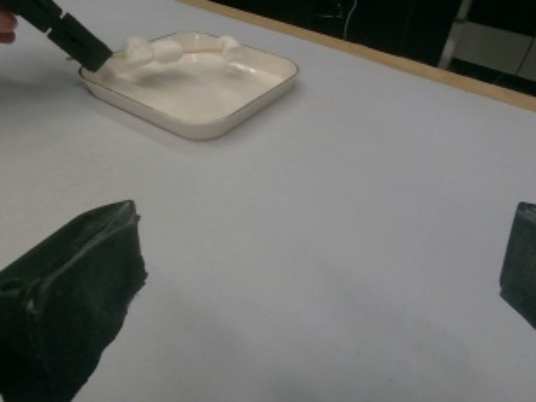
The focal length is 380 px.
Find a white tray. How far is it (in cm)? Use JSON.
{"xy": [195, 95], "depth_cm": 32.4}
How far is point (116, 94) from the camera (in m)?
0.281
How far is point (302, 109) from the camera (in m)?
0.324
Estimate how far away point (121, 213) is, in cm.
7.7
